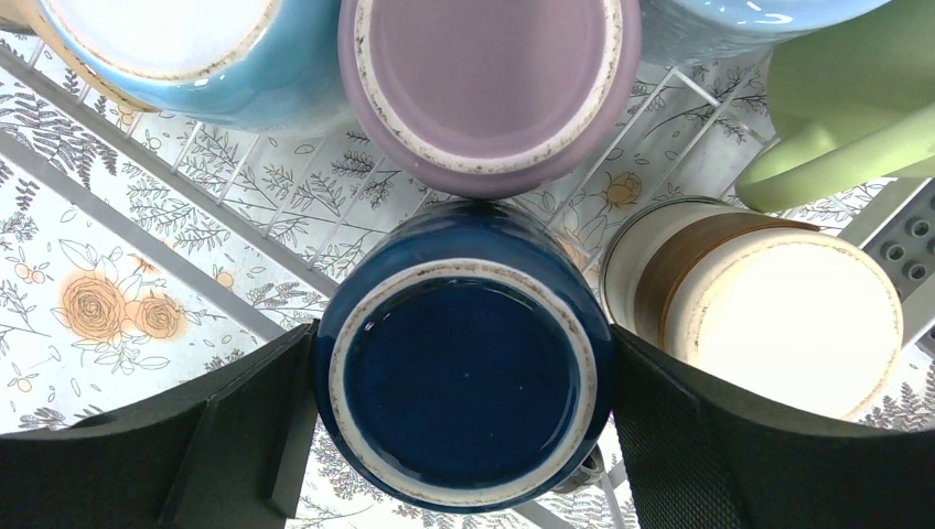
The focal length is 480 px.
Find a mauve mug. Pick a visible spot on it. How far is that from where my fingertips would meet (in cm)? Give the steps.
Where the fingertips would meet: at (462, 329), depth ≈ 14.9 cm
Mauve mug: at (489, 82), depth ≈ 12.5 cm
Ahead = object depth - fingertip depth = 12.5 - 14.9 = -2.4 cm
Right of the fingertips ≈ 0.7 cm
Down from the fingertips ≈ -6.8 cm
Straight-line distance = sqrt(ahead^2 + right^2 + down^2) = sqrt((-2.4)^2 + 0.7^2 + (-6.8)^2) = 7.2 cm
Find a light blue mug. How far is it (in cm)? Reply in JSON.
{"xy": [228, 63], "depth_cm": 12.5}
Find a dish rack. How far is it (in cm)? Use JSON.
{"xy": [722, 116], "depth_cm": 24.5}
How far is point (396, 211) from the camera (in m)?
0.266
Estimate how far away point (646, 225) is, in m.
0.198
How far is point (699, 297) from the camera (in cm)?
13.6
